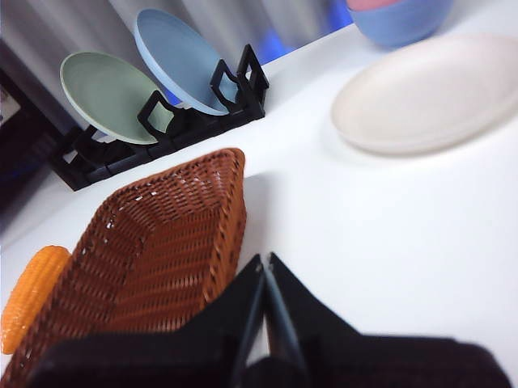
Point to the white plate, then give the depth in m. (429, 92), 0.42 m
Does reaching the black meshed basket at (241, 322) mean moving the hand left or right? The camera can't see the black meshed basket from here.
